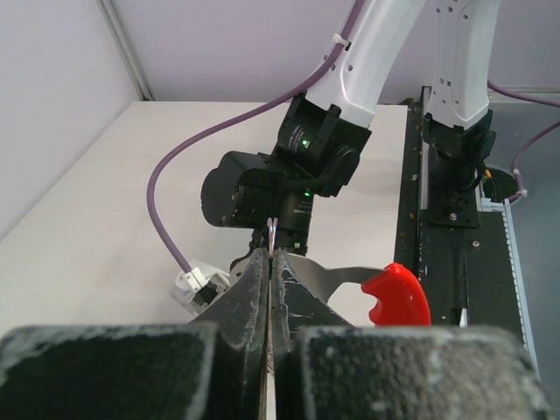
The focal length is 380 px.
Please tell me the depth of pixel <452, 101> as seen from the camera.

19.1 inches

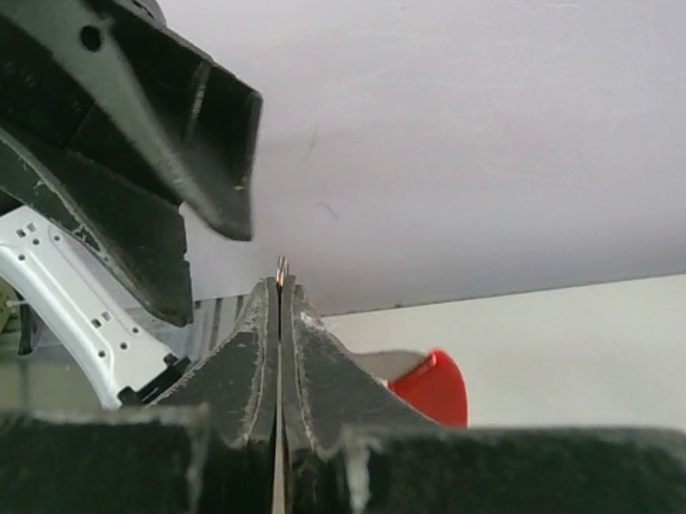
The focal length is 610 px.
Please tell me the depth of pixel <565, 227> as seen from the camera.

32.4 inches

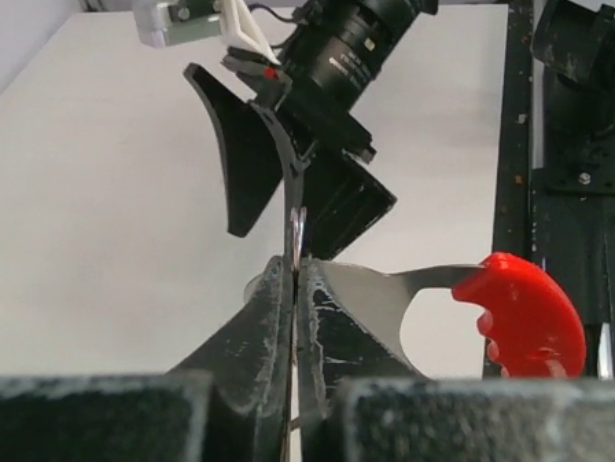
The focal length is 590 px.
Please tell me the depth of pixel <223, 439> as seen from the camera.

1.8 inches

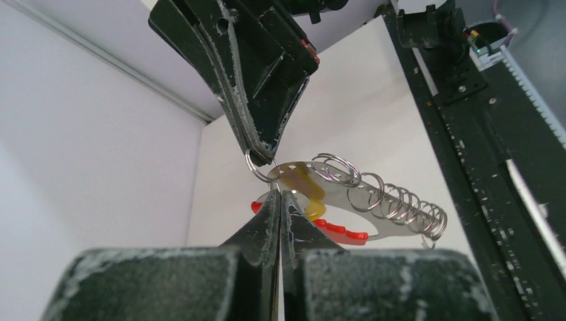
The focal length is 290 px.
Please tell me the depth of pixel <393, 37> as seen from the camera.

26.5 inches

